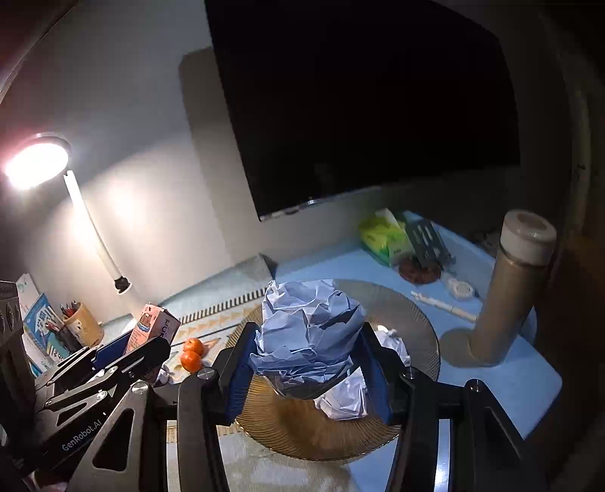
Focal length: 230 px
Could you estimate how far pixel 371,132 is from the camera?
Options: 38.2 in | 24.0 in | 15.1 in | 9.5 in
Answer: 15.1 in
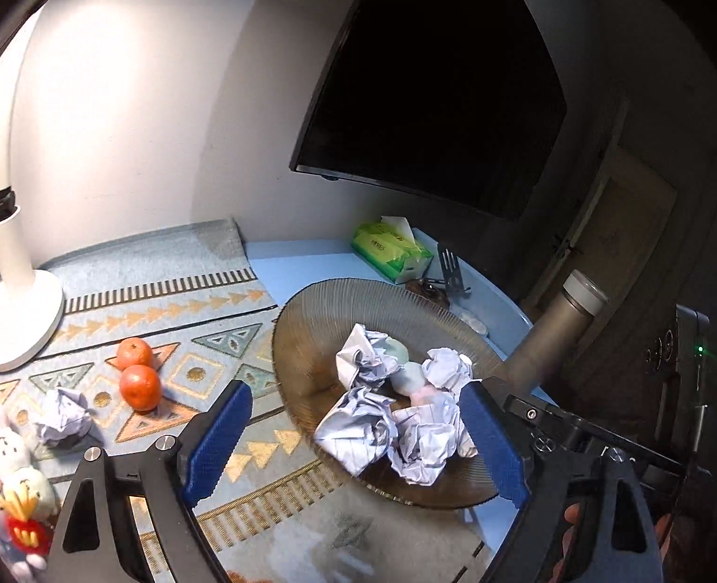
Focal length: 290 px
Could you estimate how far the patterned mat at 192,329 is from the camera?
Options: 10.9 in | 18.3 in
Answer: 10.9 in
